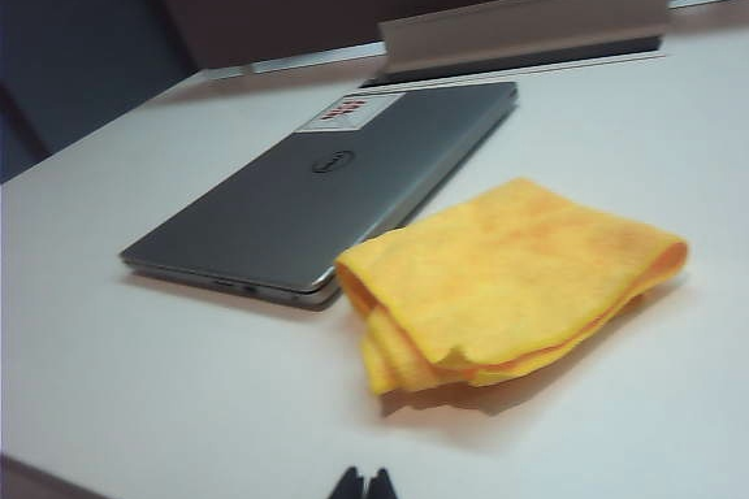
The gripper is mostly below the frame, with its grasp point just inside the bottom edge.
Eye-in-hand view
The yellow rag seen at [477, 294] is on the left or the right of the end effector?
Right.
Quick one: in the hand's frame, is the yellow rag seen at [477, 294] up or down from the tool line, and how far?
Down 9.7 centimetres.
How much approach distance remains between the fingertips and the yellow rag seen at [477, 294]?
19.8 centimetres.
